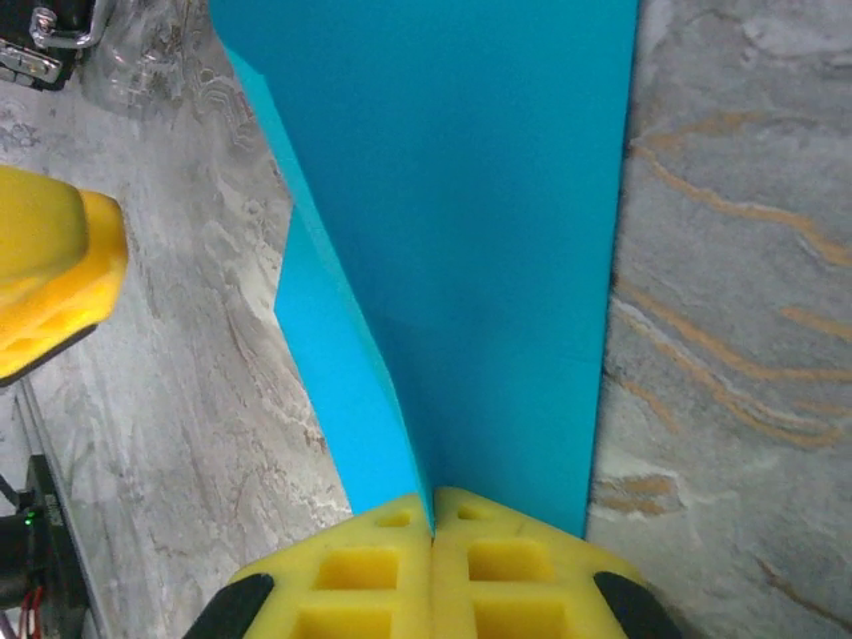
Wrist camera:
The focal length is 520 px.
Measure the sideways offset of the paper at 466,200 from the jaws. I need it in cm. right by 0.6 cm
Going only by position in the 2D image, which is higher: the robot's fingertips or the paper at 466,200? the paper at 466,200
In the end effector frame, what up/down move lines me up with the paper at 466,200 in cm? up by 5.2 cm
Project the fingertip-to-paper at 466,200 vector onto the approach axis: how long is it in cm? about 2.0 cm
